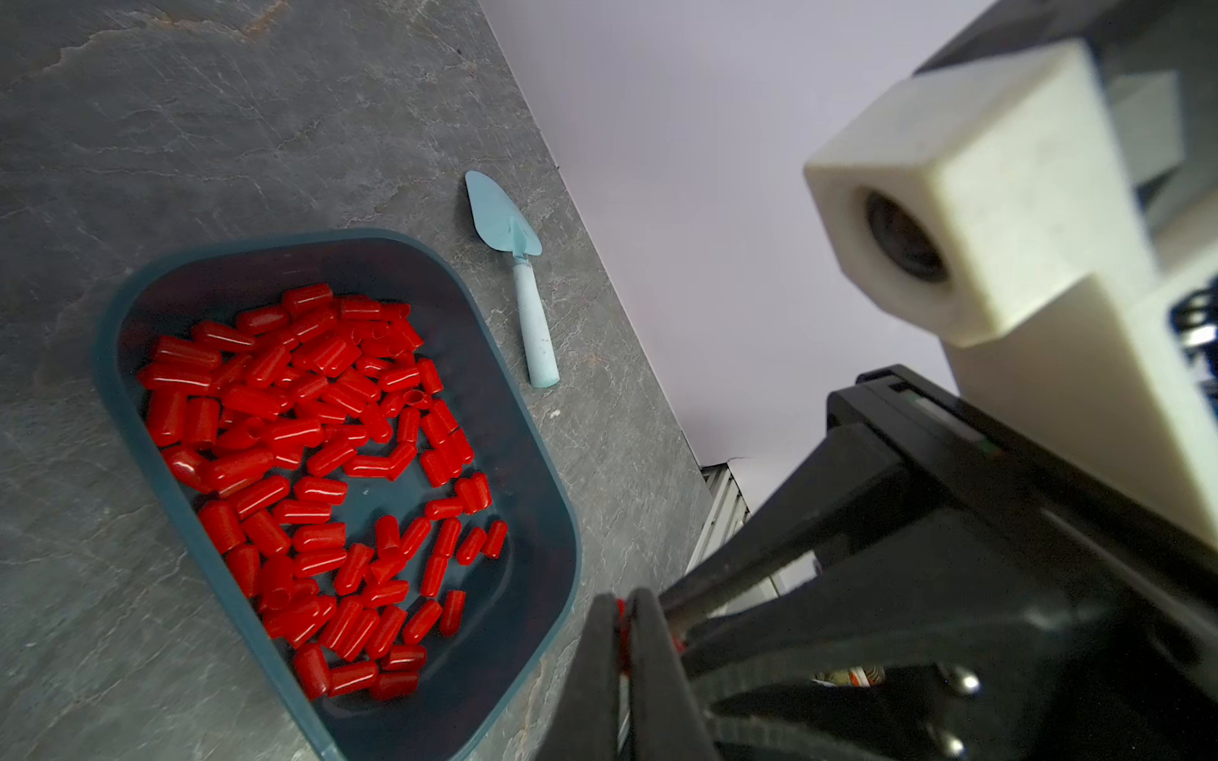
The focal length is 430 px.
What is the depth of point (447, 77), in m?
0.402
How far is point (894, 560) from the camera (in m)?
0.080
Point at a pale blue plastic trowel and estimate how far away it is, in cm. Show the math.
Position in the image: (505, 231)
Opposite edges: (487, 176), (558, 377)
Apparent size = sqrt((558 - 487)^2 + (377 - 176)^2) = 213 px
Physical size ≈ 19.0 cm
Distance from the camera = focal length * physical size / apparent size = 430 * 19.0 / 213 = 38.4 cm
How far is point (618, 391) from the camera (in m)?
0.480
